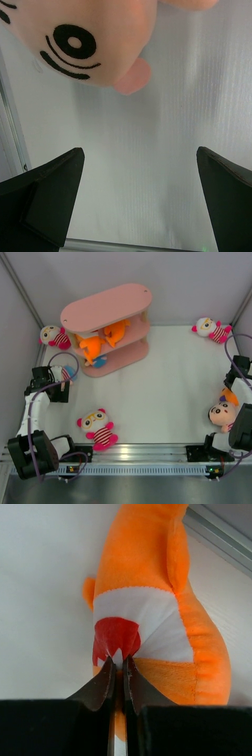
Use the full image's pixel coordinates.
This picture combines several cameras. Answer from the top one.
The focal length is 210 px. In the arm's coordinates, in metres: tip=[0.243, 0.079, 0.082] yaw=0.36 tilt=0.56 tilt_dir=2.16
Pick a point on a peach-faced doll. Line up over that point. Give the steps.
Peach-faced doll: at (88, 37)
Where the gripper would land: (149, 123)
Gap right in the picture ≈ -0.024 m
Gap up in the picture ≈ 0.076 m
Picture right, in the arm's axes = (cos(yaw), sin(yaw)) = (cos(0.36), sin(0.36)) = (0.936, 0.352)
Picture up, in the arm's axes = (-sin(yaw), cos(yaw)) = (-0.352, 0.936)
Move = gap right * picture right + gap up * picture up = -0.024 * (0.936, 0.352) + 0.076 * (-0.352, 0.936) = (-0.049, 0.063) m
New position = tip + move = (0.243, 0.079) + (-0.049, 0.063) = (0.194, 0.142) m
Distance to move = sqrt((-0.049)^2 + 0.063^2) = 0.080 m
Lined up before the move (within 0.02 m)? 0.080 >= 0.02, so no
